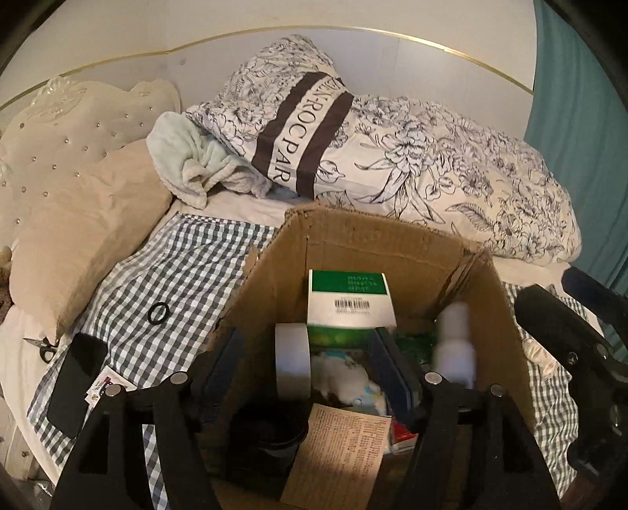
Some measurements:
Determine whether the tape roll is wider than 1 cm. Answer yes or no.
Yes
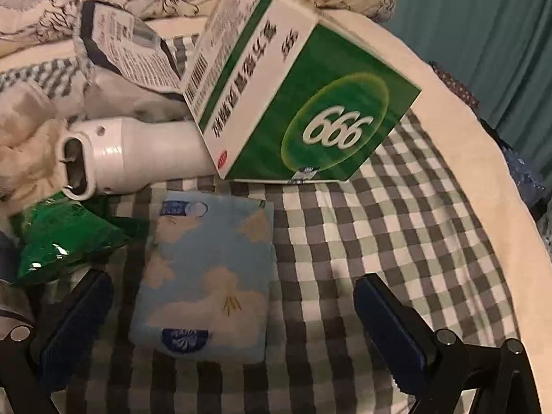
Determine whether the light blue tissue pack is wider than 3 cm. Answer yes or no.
Yes
